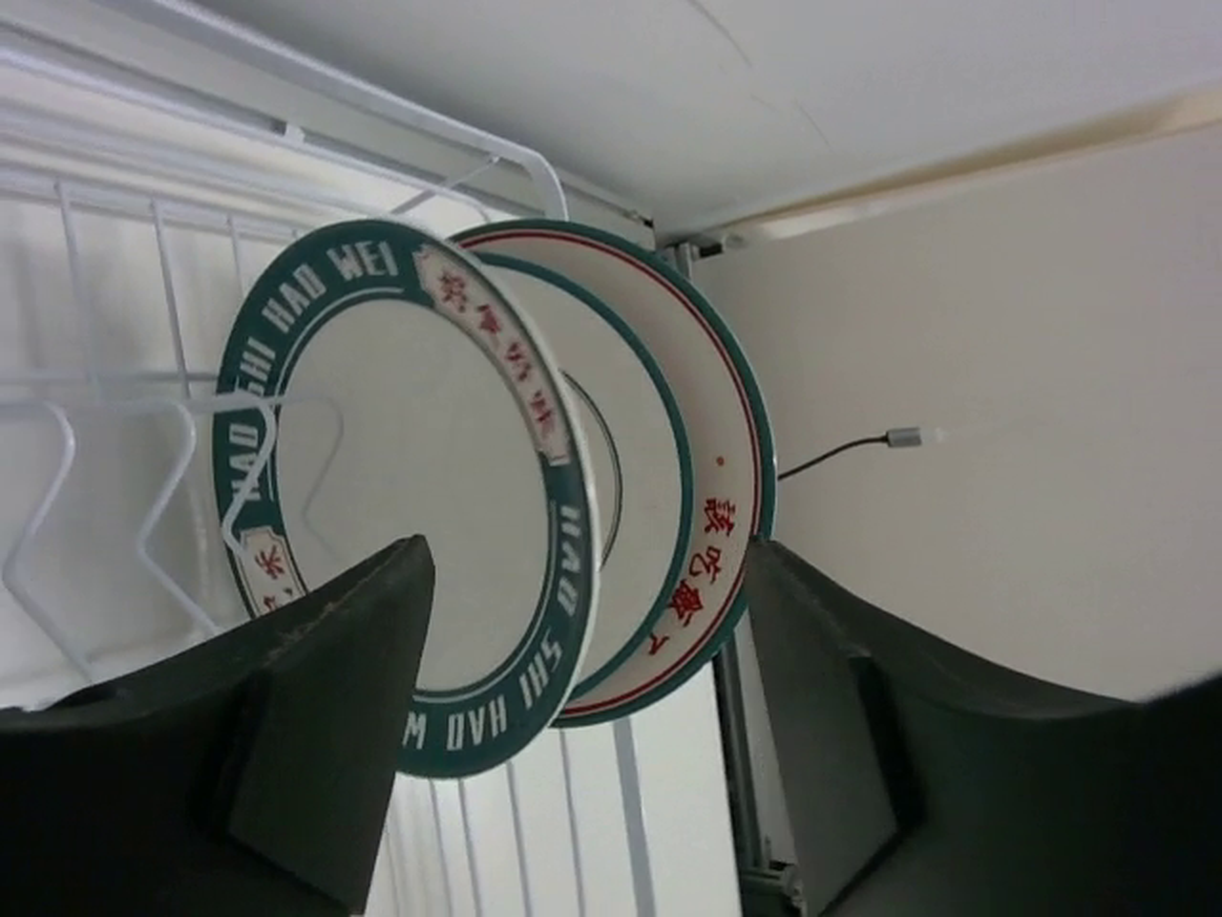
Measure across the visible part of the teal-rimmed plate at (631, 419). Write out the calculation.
True size ≈ 13.6 cm
Opposite edges: (568, 278), (646, 641)
Size in pixels = √((646 - 568)² + (641 - 278)²) = 371 px
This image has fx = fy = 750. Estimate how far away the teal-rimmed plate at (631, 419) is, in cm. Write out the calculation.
Depth = focal length · true size / size in pixels = 750 · 13.6 / 371 = 27.5 cm
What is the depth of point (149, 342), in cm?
28.1
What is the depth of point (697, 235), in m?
0.91
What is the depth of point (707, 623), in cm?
27.2
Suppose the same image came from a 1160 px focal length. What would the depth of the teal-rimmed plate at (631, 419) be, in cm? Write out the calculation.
Depth = focal length · true size / size in pixels = 1160 · 13.6 / 371 = 42.5 cm
